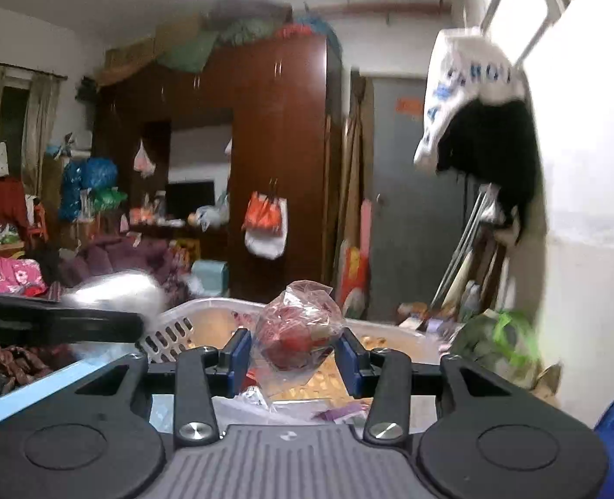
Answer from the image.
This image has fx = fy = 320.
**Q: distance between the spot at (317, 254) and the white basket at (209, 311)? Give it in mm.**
2027 mm

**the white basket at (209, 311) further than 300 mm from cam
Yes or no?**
Yes

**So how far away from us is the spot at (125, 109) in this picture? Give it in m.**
2.781 m

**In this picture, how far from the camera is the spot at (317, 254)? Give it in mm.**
2402 mm

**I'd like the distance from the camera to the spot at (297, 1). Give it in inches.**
99.4 in

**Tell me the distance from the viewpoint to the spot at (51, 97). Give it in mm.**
2540 mm

